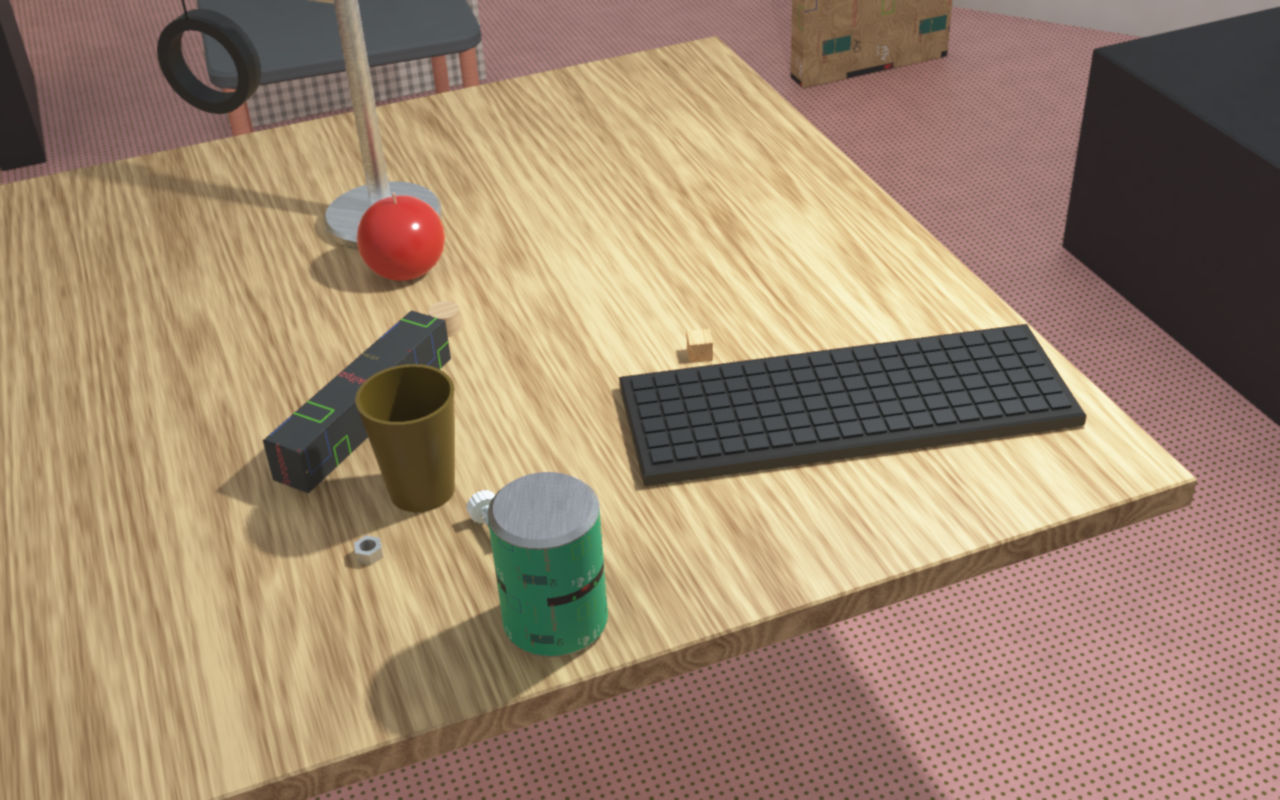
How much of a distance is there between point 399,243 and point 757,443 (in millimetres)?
404

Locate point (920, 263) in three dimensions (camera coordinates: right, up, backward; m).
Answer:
(0.263, 0.128, -1.369)

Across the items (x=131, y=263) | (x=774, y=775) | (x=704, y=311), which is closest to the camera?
(x=704, y=311)

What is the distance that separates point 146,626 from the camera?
104.0 centimetres

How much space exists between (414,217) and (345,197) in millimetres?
176

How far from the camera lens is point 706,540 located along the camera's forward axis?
1.085m

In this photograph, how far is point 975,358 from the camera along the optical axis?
4.005 ft

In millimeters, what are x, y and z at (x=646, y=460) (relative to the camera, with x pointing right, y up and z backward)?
(5, -47, -1139)

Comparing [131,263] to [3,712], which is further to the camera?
[131,263]

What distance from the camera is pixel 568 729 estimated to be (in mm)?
1810

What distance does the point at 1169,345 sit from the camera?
7.814 feet

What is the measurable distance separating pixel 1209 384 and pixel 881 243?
1.124 meters

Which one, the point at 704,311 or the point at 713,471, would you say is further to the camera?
the point at 704,311

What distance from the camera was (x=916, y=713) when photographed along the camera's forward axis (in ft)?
5.927

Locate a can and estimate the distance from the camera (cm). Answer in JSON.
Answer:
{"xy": [549, 563], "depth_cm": 94.2}

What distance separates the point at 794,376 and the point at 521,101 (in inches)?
24.34

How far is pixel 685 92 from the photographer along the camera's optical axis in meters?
1.670

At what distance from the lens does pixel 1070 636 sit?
1.895m
